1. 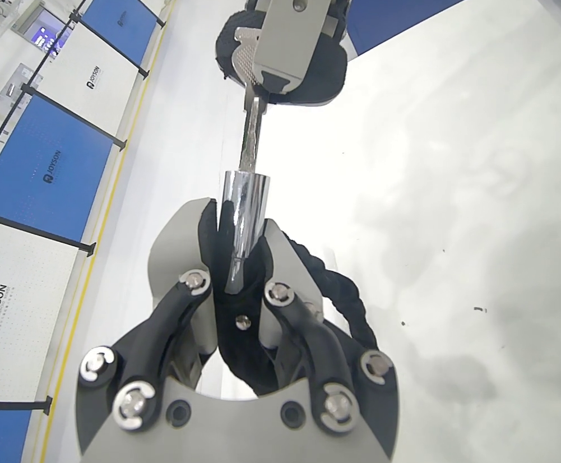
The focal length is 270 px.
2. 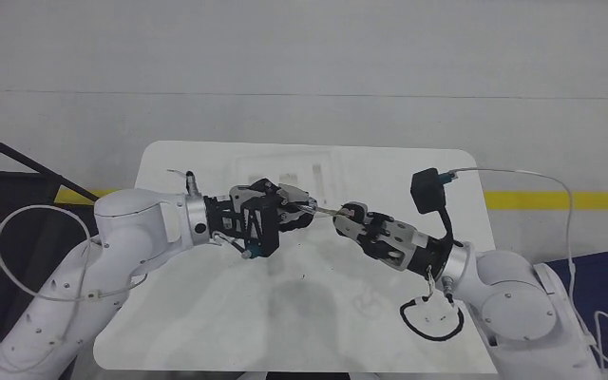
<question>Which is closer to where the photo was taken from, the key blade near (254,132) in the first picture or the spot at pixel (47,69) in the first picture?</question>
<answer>Weighing the key blade near (254,132) in the first picture against the spot at pixel (47,69) in the first picture for camera distance, the nearer is the key blade near (254,132) in the first picture.</answer>
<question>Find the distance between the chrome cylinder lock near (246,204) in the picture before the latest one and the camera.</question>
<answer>The chrome cylinder lock near (246,204) in the picture before the latest one is at a depth of 0.108 metres.</answer>
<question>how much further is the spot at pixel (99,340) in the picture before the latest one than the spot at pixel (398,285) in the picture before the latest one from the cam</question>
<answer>Subtracting the depth of the spot at pixel (398,285) in the picture before the latest one from that of the spot at pixel (99,340) in the picture before the latest one gives 1.507 metres.</answer>
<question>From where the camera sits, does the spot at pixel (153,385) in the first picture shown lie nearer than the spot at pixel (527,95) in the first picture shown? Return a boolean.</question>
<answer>true</answer>
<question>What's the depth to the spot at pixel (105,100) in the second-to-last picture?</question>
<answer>The spot at pixel (105,100) in the second-to-last picture is at a depth of 3.041 metres.</answer>
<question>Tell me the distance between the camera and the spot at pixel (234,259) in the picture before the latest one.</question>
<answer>The picture puts the spot at pixel (234,259) in the picture before the latest one at a depth of 0.105 metres.</answer>
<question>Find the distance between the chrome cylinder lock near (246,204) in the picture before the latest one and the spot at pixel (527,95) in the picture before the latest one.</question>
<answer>The 3D distance between the chrome cylinder lock near (246,204) in the picture before the latest one and the spot at pixel (527,95) in the picture before the latest one comes to 0.473 metres.</answer>
